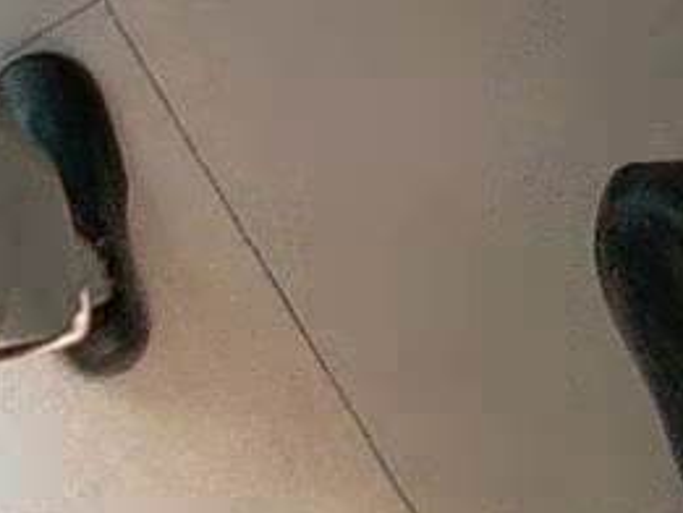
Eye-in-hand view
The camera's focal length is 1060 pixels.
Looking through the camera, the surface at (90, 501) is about 63.2 cm away.
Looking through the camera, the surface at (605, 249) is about 10.5 cm away.
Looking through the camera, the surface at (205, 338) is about 62.4 cm away.
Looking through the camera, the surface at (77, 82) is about 57.9 cm away.
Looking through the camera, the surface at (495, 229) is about 62.9 cm away.
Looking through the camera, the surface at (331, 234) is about 62.1 cm away.
